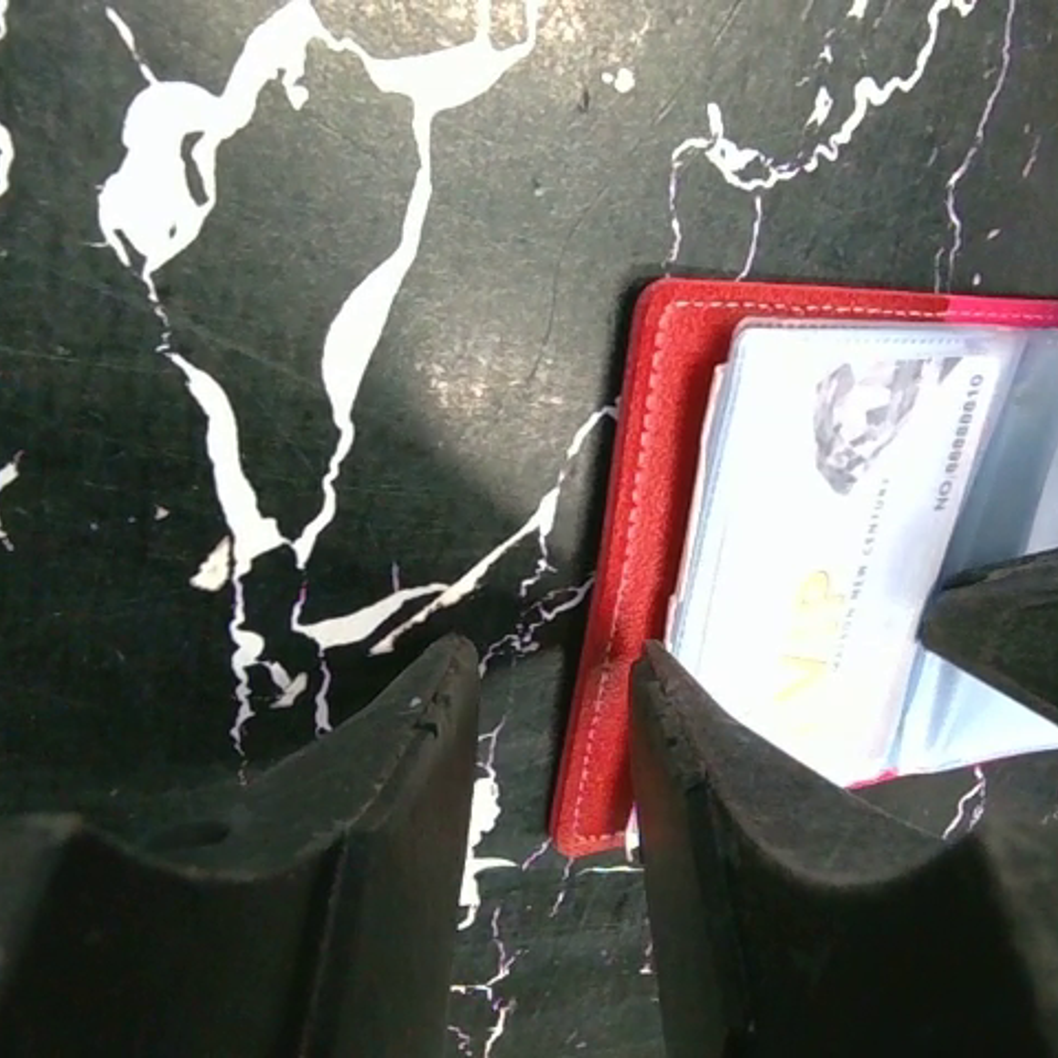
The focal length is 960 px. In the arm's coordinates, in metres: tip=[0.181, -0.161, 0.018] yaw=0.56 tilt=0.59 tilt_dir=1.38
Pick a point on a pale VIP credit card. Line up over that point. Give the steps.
Pale VIP credit card: pixel (849, 413)
Spot straight below the gripper: (533, 634)
Error right in the image ≈ 0.051 m
Error up in the image ≈ 0.033 m
Image right, in the arm's axes = (cos(yaw), sin(yaw)) = (cos(0.56), sin(0.56)) = (0.847, 0.531)
Image up, in the arm's axes = (-sin(yaw), cos(yaw)) = (-0.531, 0.847)
Move = error right * image right + error up * image up = 0.051 * (0.847, 0.531) + 0.033 * (-0.531, 0.847) = (0.026, 0.055) m
Target = tip + move = (0.181, -0.161) + (0.026, 0.055) = (0.207, -0.106) m
Distance to move = sqrt(0.026^2 + 0.055^2) = 0.061 m
Lined up before the move (within 0.02 m)? 0.061 >= 0.02, so no
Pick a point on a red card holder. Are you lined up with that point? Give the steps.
Red card holder: pixel (686, 314)
Spot straight below the gripper: (533, 634)
Error right in the image ≈ 0.023 m
Error up in the image ≈ 0.050 m
Image right, in the arm's axes = (cos(yaw), sin(yaw)) = (cos(0.56), sin(0.56)) = (0.847, 0.531)
Image up, in the arm's axes = (-sin(yaw), cos(yaw)) = (-0.531, 0.847)
Move = error right * image right + error up * image up = 0.023 * (0.847, 0.531) + 0.050 * (-0.531, 0.847) = (-0.007, 0.055) m
Target = tip + move = (0.181, -0.161) + (-0.007, 0.055) = (0.174, -0.106) m
Distance to move = sqrt((-0.007)^2 + 0.055^2) = 0.055 m
Lined up (within 0.02 m)? 0.055 >= 0.02, so no
